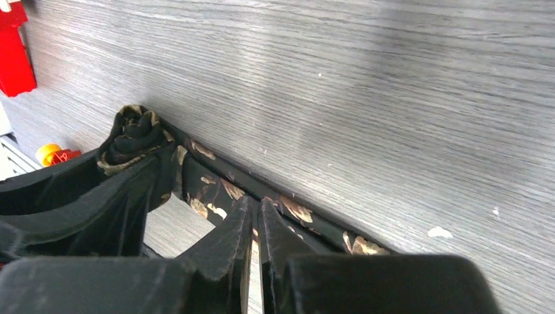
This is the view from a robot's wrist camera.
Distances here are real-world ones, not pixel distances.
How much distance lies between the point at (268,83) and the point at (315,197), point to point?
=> ~72 mm.
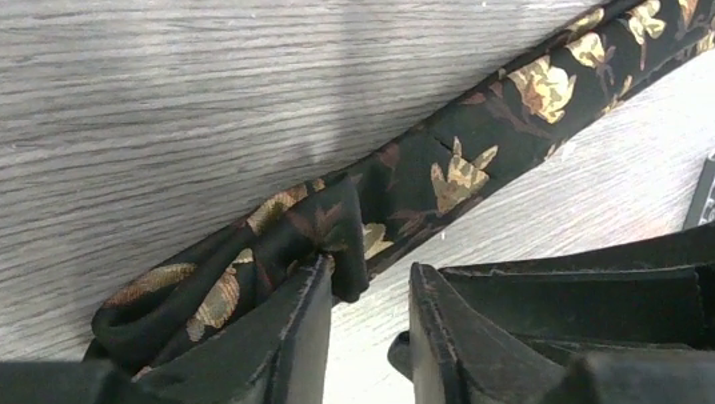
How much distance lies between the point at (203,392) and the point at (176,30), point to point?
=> ~76 mm.
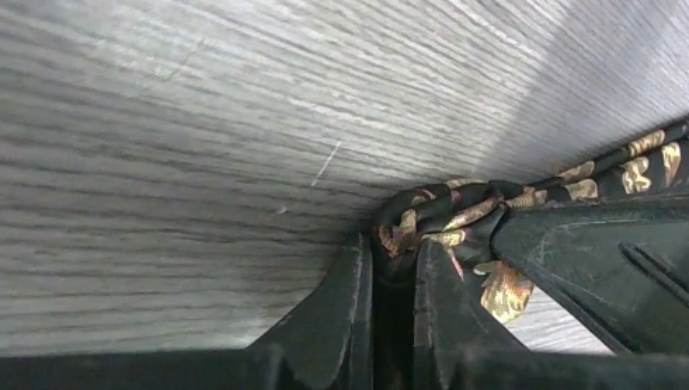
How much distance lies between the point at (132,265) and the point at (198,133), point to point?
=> ~27 mm.
